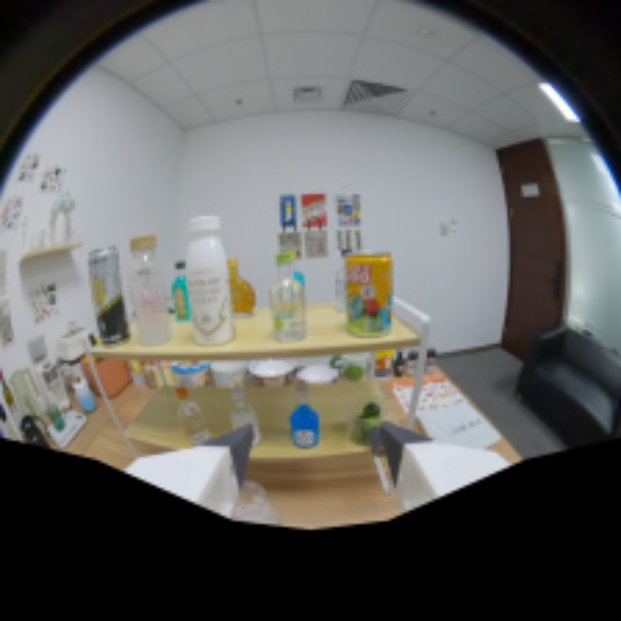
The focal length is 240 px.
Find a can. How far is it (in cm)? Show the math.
Location: (370, 275)
Opposite edges: (347, 292), (392, 292)
Span in the image = 392 − 347 = 45 px
True span ≈ 4.9 cm
Distance = focal length × true span ÷ span in the image = 240 × 4.9 ÷ 45 = 26.1 cm
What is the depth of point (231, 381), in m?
0.689
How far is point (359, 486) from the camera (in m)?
0.375
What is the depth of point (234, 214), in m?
1.910
